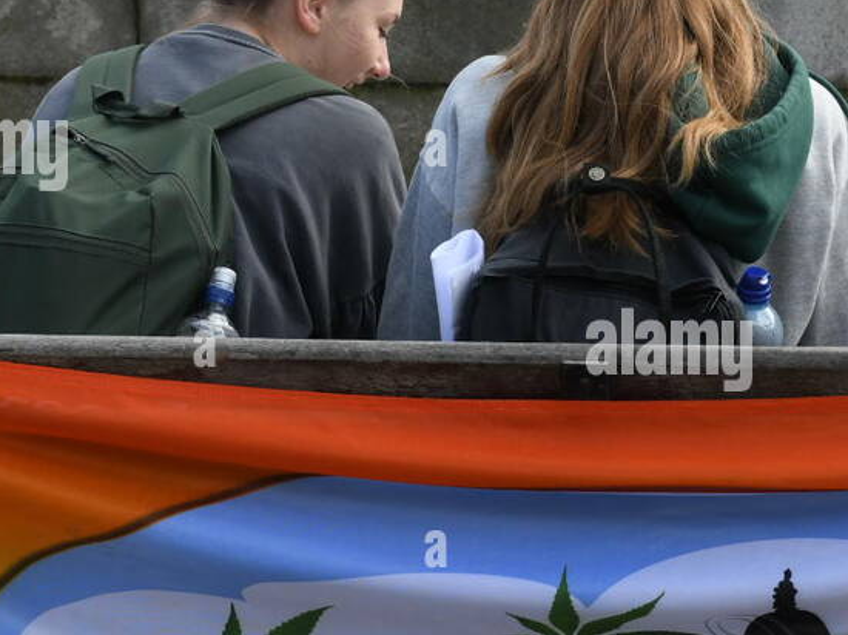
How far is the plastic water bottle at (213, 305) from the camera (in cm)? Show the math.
Endpoints: (219, 266), (219, 338)
Actual size ≈ 9.9 cm
Size in the image = 338 - 266 = 72 px
Focal length ≈ 2370 px
Distance = focal length · actual size / size in the image = 2370 · 9.9 / 72 = 325.9 cm
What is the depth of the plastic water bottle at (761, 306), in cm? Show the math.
Endpoints: (750, 264), (770, 347)
Actual size ≈ 11.9 cm
Size in the image = √((770 - 750)² + (347 - 264)²) = 85 px
Distance = focal length · actual size / size in the image = 2370 · 11.9 / 85 = 331.8 cm
